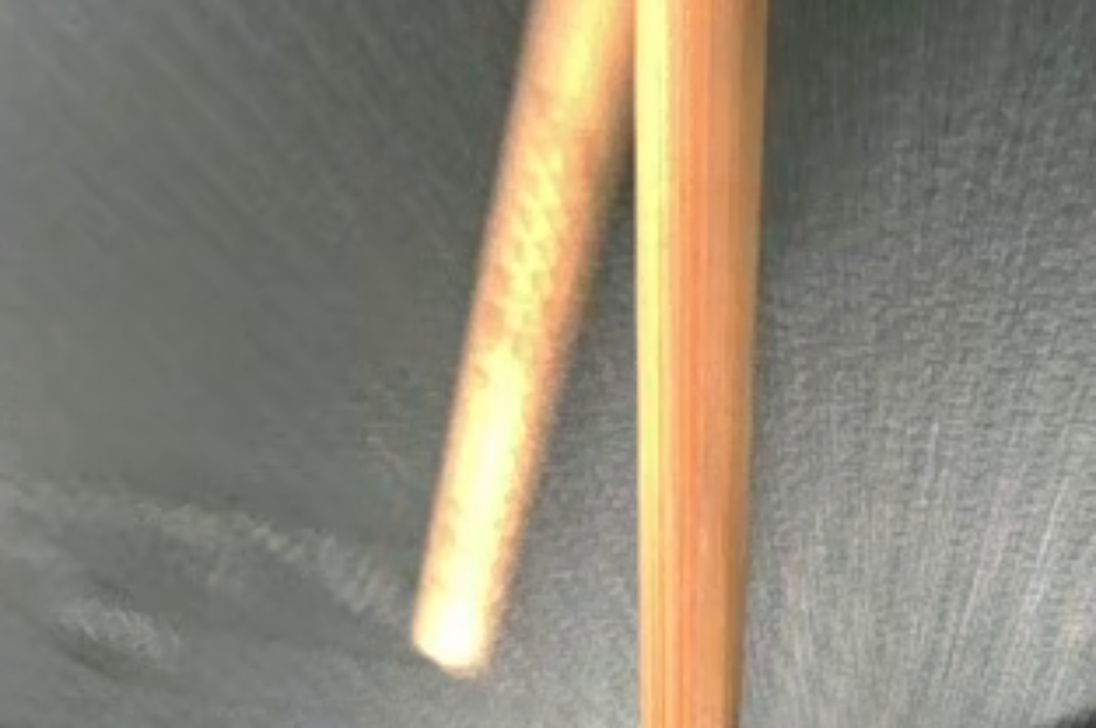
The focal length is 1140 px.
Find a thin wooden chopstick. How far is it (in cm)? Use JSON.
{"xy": [565, 117], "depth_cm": 10.9}
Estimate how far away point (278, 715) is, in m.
0.162
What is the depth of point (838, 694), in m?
0.145
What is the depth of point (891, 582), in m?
0.135
